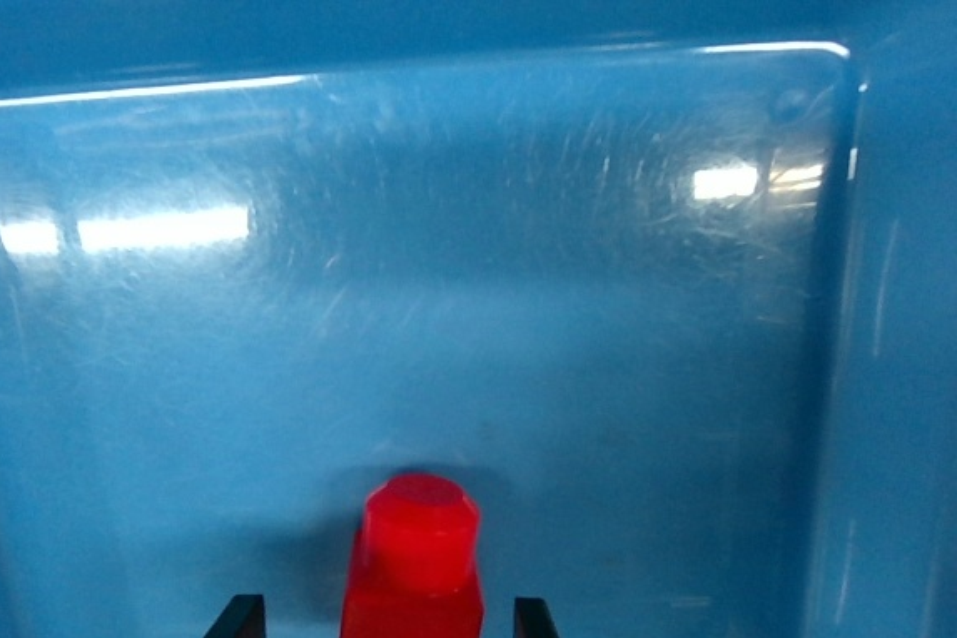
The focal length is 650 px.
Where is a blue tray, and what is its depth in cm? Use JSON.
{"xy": [141, 420], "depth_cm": 15.9}
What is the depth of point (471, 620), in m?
0.143
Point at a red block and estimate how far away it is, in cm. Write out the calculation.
Pixel: (410, 627)
Edges: (345, 598), (482, 615)
Apparent size = √((482 - 345)² + (615 - 598)²) = 138 px
Real size ≈ 3.1 cm
Depth = focal length · real size / apparent size = 650 · 3.1 / 138 = 14.6 cm
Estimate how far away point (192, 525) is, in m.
0.168
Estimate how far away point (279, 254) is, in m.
0.149
